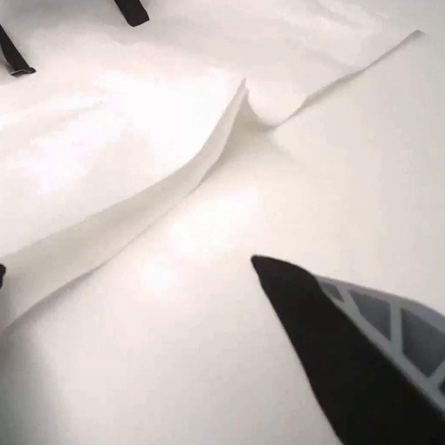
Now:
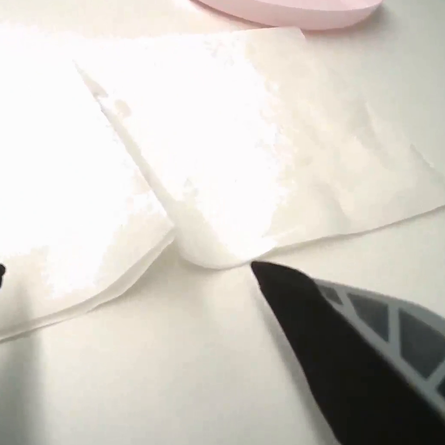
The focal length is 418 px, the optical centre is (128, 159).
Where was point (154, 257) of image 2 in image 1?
[204, 138]
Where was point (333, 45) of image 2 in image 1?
out of view
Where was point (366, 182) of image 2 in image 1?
[343, 41]
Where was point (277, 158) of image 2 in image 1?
[264, 46]
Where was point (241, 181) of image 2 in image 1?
[245, 69]
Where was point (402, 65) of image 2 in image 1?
out of view
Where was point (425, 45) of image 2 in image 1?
out of view
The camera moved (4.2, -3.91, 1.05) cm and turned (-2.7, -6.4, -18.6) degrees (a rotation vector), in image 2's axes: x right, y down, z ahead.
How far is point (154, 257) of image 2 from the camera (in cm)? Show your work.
Same point in image 1: (204, 138)
Lens distortion: small
Corrected for the turn = (204, 138) rotated by (2.7, 6.4, 18.6) degrees = (259, 151)
Parallax in y = 151 - 257 = -106 px
Pixels from centre = 151 - 159 = -8 px
Depth = (focal length · move down - pixels from centre · move ahead) / parallax = (418 · (-3.91) - (-8) · 1.05) / (-106) = (-1634.38 - (-8.4)) / (-106) = -1625.98 / (-106) = 15.3 cm
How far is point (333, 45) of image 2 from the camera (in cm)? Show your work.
Same point in image 1: out of view, so can't triangulate
Depth by eye ≈ 28.2 cm
